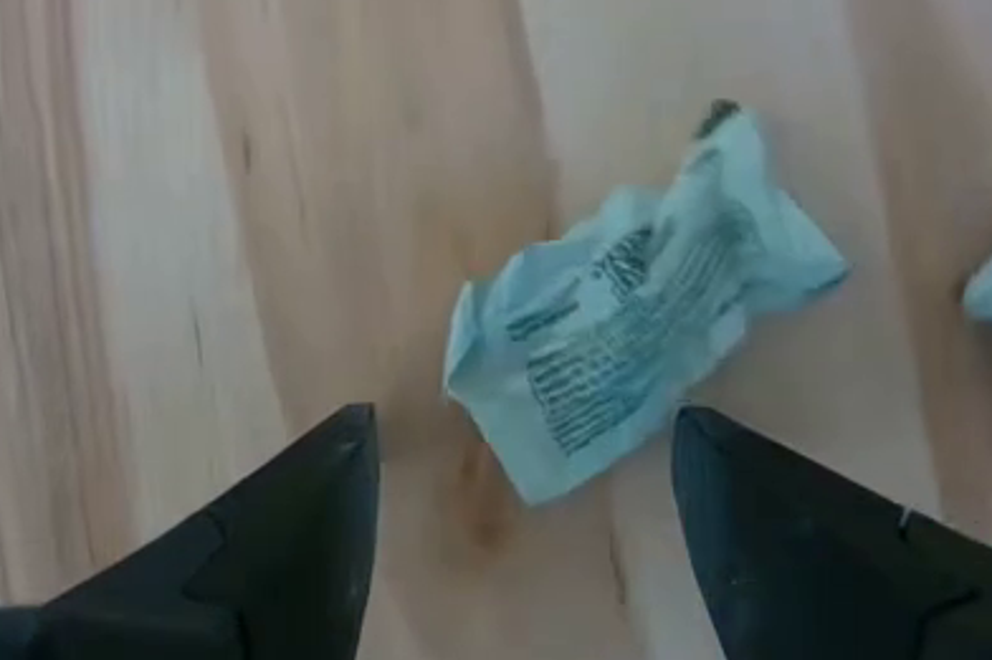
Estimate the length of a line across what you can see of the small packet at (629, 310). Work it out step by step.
Actual span ≈ 4.8 cm
Opposite edges: (476, 421), (786, 198)
Span in pixels = √((786 - 476)² + (421 - 198)²) = 382 px
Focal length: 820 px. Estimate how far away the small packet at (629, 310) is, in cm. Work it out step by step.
Distance from the camera = focal length · actual span / span in pixels = 820 · 4.8 / 382 = 10.3 cm
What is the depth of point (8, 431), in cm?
11.0
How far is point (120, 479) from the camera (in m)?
0.110
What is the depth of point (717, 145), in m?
0.103
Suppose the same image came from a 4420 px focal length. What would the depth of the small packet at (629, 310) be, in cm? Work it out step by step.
Distance from the camera = focal length · actual span / span in pixels = 4420 · 4.8 / 382 = 55.5 cm
